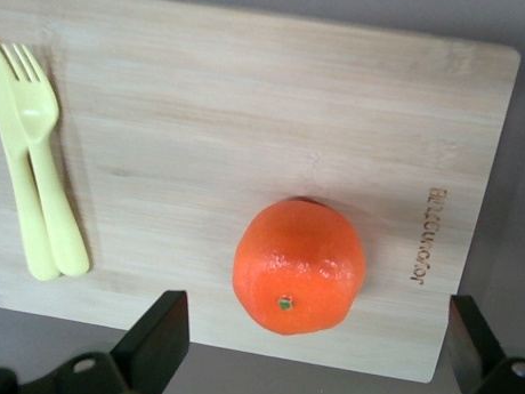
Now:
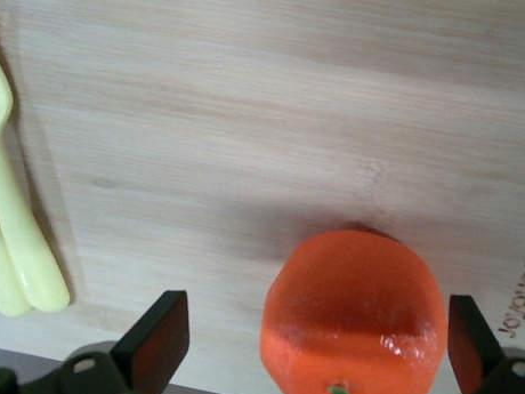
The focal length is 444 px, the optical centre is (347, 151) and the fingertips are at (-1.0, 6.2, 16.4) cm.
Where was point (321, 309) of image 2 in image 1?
[273, 247]
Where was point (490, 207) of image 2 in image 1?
[394, 183]
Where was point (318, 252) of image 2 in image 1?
[273, 213]
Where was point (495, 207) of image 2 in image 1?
[398, 183]
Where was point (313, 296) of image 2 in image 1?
[268, 240]
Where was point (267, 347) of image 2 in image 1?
[237, 277]
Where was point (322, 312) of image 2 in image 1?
[273, 249]
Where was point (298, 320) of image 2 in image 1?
[258, 256]
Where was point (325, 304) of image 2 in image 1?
[276, 244]
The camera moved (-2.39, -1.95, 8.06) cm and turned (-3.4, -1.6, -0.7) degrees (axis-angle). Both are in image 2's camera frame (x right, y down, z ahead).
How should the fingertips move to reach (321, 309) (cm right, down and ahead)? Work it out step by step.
Match in image 1: (273, 247)
Lens distortion: small
With the camera's turn undone = (273, 247) rotated by (3.4, 1.6, 0.7) degrees = (285, 219)
Disparity in y = 219 - 309 = -90 px
Pixels from centre = 219 - 151 = 68 px
Depth = (focal length · move down - pixels from centre · move ahead) / disparity = (444 · (-1.95) - 68 · 8.06) / (-90) = (-865.8 - 548.08) / (-90) = -1413.88 / (-90) = 15.7 cm
Right of the camera = (x - centre x) · depth / focal length = (321 - 347) · 15.7 / 444 = -0.9 cm
Down from the camera = (y - centre y) · depth / focal length = (309 - 151) · 15.7 / 444 = 5.6 cm
From the fingertips = (right, down, depth) - fingertips = (-0.9, 5.6, 15.7) - (-1.0, 6.2, 16.4) = (0.1, -0.6, -0.7) cm
Is that point where the fingertips would close? yes
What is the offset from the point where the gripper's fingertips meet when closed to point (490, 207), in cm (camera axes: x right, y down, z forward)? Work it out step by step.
Match in image 1: (394, 183)
Lens distortion: small
With the camera's turn undone = (394, 183) rotated by (3.4, 1.6, 0.7) degrees = (406, 157)
Disparity in x = 406 - 490 = -84 px
Pixels from centre = 406 - 347 = 59 px
Depth = (focal length · move right - pixels from centre · move ahead) / disparity = (444 · (-2.39) - 59 · 8.06) / (-84) = (-1061.16 - 475.54) / (-84) = -1536.7 / (-84) = 18.3 cm
Right of the camera = (x - centre x) · depth / focal length = (490 - 347) · 18.3 / 444 = 5.9 cm
Down from the camera = (y - centre y) · depth / focal length = (207 - 151) · 18.3 / 444 = 2.3 cm
From the fingertips = (right, down, depth) - fingertips = (5.9, 2.3, 18.3) - (-1.0, 6.2, 16.4) = (6.9, -3.9, 1.9) cm
Is that point where the fingertips would close? no
